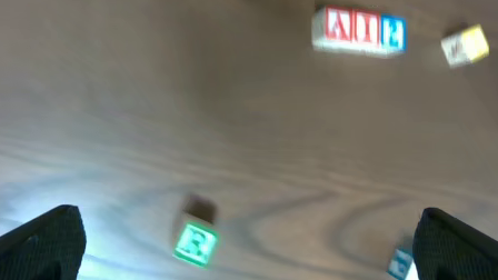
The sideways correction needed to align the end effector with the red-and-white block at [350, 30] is 10.2 centimeters right.
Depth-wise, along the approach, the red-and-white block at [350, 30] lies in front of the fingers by 27.4 centimeters.
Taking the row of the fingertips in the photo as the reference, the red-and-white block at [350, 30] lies above it.
